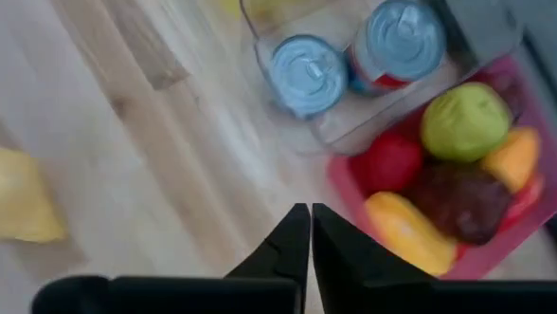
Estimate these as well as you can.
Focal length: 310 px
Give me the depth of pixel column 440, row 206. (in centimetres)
approximately 27.4 cm
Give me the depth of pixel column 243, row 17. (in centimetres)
approximately 35.1 cm
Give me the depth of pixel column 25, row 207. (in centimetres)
approximately 24.3 cm
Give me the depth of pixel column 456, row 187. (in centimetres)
approximately 27.0 cm
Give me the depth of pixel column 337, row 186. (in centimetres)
approximately 35.0 cm
